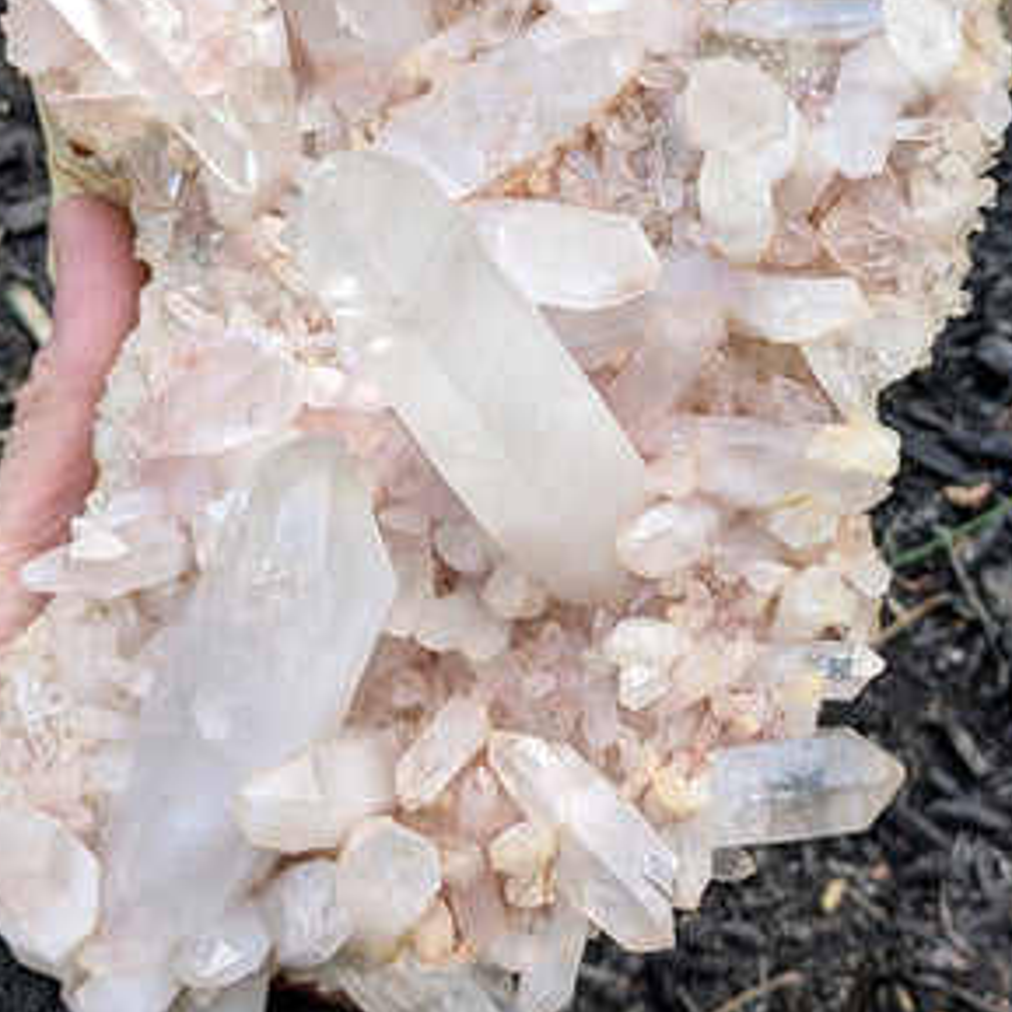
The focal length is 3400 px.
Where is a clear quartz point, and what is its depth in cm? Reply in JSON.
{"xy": [243, 691], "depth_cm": 51.3}
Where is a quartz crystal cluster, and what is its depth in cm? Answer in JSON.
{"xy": [548, 271], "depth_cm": 52.7}
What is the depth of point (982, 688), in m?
0.73
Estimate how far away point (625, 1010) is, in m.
0.71
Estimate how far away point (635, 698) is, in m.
0.53
